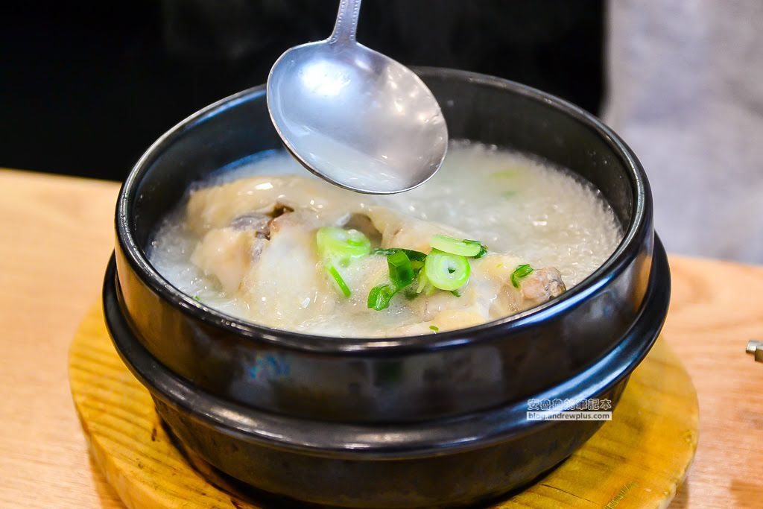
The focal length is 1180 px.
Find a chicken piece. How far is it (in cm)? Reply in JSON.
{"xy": [302, 281], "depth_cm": 38.6}
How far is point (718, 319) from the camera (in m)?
0.456
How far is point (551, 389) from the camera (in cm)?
33.9
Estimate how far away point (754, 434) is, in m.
0.405
